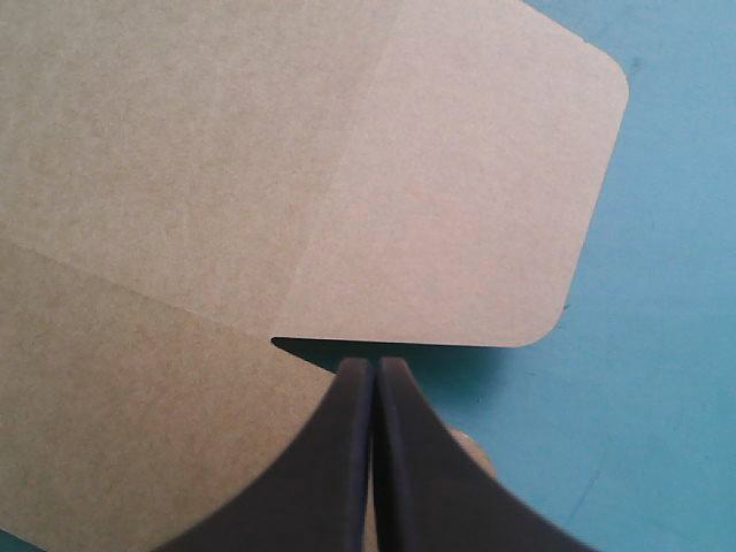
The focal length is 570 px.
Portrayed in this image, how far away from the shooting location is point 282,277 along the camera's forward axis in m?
0.223

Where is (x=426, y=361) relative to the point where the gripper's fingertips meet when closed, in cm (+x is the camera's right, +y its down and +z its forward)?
(2.5, 1.8, 12.9)

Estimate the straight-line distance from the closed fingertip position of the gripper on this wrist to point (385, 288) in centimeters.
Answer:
9.7

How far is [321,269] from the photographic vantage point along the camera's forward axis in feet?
0.721

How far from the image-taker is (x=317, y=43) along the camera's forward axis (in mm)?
239

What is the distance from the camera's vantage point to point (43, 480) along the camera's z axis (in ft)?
0.631

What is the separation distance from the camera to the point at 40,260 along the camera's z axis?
0.223 meters

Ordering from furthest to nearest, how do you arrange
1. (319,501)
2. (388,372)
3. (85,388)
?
1. (85,388)
2. (388,372)
3. (319,501)

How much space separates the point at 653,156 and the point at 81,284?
294 millimetres

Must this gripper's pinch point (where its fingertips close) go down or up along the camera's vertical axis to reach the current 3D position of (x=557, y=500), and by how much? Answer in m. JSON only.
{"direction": "down", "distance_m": 0.067}

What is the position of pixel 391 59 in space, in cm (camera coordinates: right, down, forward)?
(1.0, -7.9, 23.6)

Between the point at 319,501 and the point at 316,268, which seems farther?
the point at 316,268

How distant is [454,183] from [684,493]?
15.5 centimetres

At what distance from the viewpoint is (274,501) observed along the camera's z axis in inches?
2.72

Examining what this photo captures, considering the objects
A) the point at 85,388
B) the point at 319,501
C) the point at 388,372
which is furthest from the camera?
the point at 85,388

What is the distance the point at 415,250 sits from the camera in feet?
0.722

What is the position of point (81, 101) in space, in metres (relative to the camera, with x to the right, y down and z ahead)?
(-0.119, -0.062, 0.239)

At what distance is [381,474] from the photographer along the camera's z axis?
99 millimetres

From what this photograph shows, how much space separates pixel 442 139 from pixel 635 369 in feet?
0.442

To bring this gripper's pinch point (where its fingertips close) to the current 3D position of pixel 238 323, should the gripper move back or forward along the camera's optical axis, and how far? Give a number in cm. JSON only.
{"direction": "forward", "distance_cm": 9.3}

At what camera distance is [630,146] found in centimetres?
32.1

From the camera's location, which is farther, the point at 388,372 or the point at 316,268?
the point at 316,268

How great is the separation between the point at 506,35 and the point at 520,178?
6.1 cm

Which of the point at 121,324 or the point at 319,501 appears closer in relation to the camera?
the point at 319,501

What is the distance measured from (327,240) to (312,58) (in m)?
0.078

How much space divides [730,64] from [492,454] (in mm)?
296

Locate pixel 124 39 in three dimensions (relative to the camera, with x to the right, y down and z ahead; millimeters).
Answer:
(-103, -90, 245)
